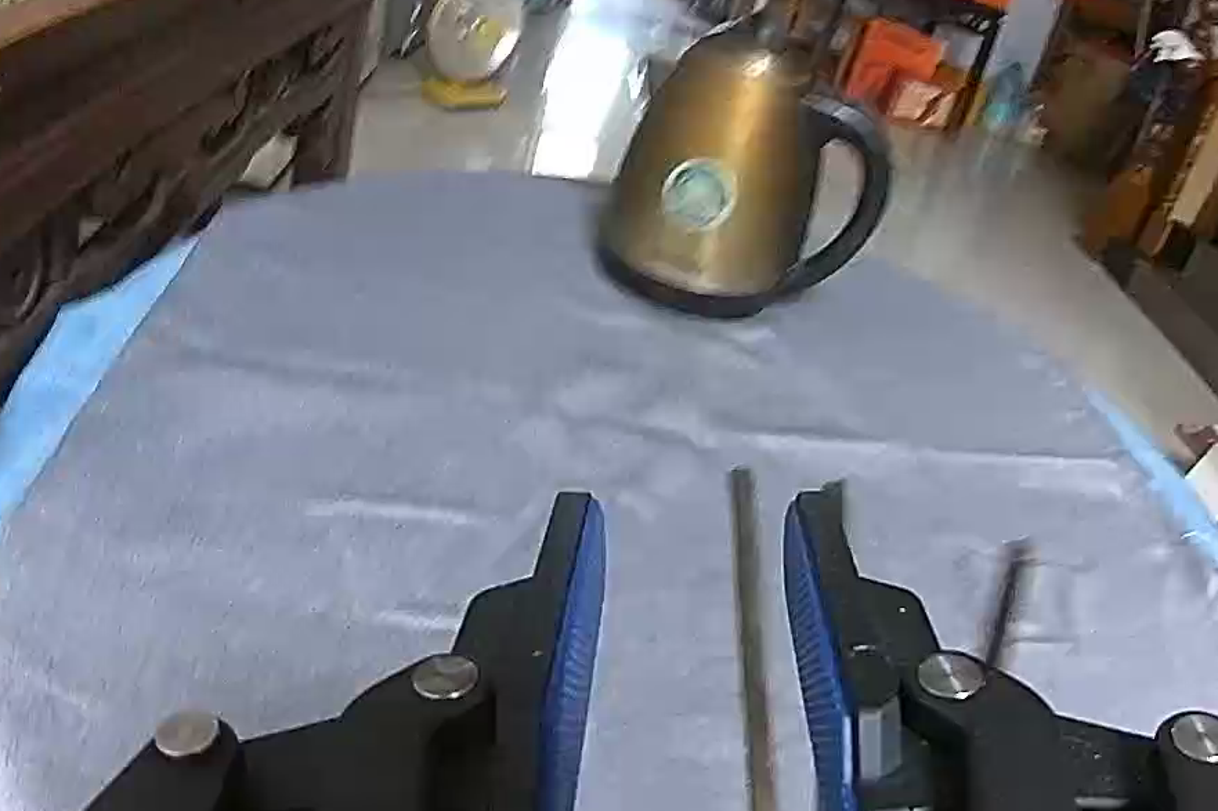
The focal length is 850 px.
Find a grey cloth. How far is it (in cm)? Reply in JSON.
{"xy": [344, 422], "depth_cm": 44.7}
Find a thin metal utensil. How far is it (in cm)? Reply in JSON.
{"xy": [737, 484], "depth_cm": 50.0}
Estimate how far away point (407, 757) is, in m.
0.066
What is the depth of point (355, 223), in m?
0.632
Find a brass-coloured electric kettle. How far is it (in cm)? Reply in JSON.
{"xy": [714, 191], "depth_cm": 61.9}
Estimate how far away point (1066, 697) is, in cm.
40.4
